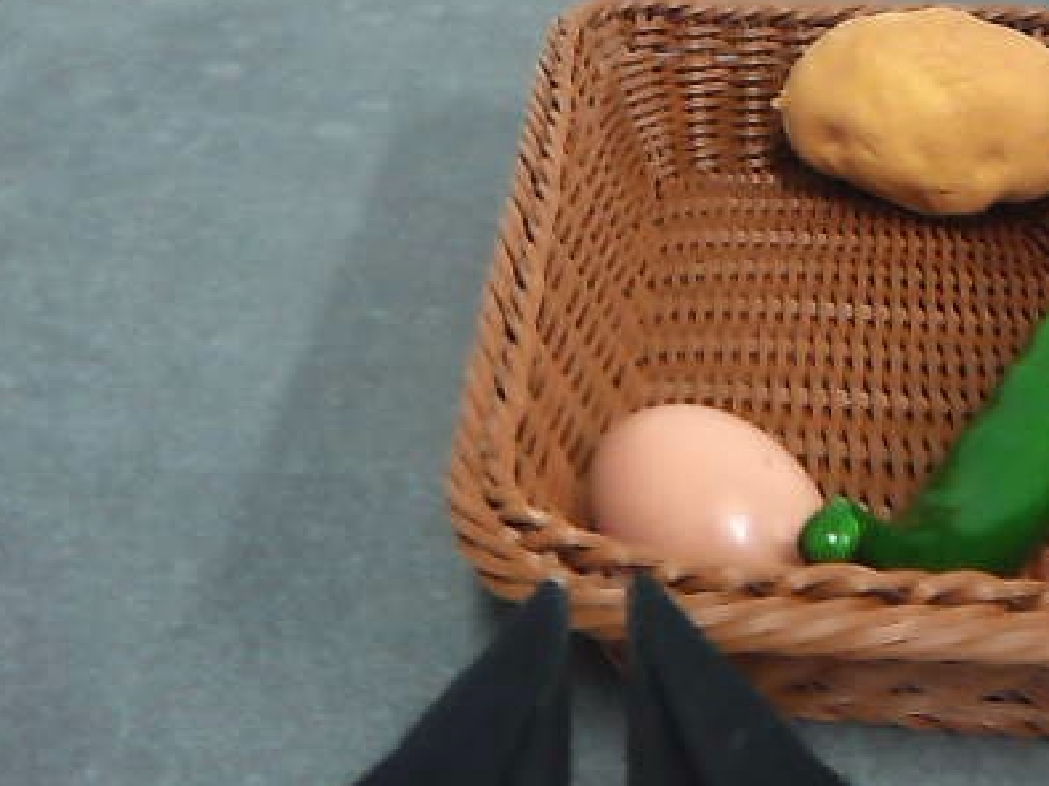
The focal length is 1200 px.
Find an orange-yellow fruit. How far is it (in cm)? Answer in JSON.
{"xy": [930, 110], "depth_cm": 37.1}
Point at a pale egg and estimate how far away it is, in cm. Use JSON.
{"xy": [699, 487], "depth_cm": 24.4}
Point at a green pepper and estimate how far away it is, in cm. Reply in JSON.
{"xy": [1031, 434], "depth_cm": 27.3}
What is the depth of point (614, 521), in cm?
24.9
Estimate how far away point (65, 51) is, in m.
0.541
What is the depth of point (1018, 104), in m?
0.375
